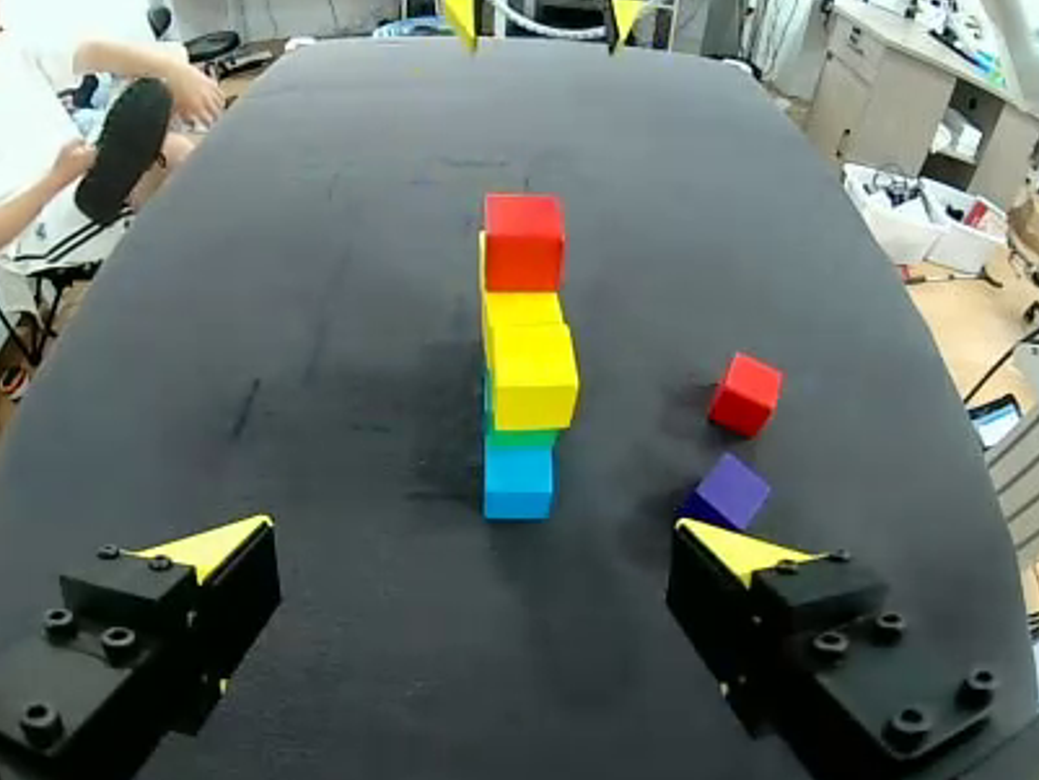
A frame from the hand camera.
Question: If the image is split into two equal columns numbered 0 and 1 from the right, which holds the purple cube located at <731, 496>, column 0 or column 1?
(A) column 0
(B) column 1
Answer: (A)

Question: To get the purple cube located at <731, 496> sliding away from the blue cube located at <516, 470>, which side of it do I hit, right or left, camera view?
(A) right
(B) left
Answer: (B)

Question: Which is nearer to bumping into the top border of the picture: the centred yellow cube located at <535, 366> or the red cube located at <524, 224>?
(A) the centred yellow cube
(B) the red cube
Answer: (B)

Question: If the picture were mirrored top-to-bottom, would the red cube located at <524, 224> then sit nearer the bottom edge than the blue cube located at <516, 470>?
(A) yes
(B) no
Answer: (A)

